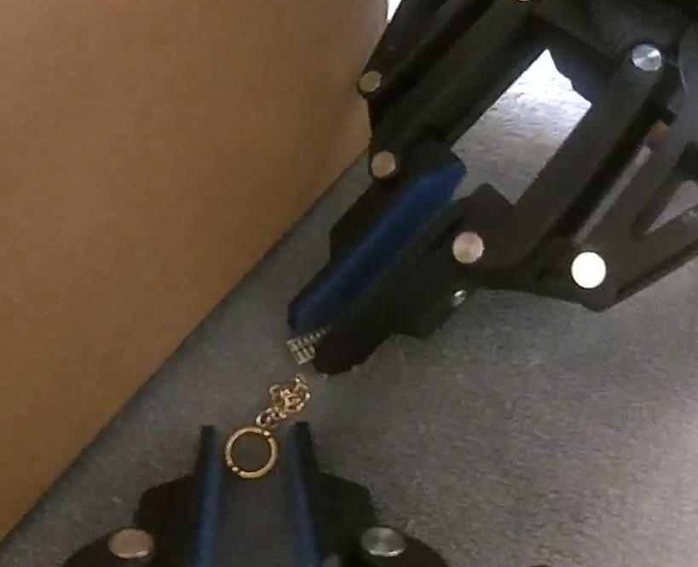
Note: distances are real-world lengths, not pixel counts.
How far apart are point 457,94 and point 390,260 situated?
0.042m

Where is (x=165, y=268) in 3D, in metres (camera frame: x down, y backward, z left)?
(-0.004, -0.108, 0.039)

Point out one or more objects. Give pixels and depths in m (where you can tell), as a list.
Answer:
- grey blanket (586,471): 0.102 m
- round gold ring (247,450)

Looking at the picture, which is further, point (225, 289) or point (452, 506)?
point (225, 289)

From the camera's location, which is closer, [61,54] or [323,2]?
[61,54]

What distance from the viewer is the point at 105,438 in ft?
0.368

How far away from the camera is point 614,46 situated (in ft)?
0.292

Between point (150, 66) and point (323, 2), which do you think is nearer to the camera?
point (150, 66)

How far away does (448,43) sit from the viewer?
11.8 cm

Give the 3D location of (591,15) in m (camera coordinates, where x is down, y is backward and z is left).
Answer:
(-0.056, -0.093, -0.054)

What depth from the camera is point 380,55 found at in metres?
0.125

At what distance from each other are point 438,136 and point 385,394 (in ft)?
0.201

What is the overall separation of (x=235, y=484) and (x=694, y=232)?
10.4 centimetres

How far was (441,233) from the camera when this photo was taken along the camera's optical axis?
0.349 ft

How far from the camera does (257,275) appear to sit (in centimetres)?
14.2

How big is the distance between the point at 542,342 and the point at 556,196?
4.6 centimetres

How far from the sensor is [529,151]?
0.176 m

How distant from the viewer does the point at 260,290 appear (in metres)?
0.139
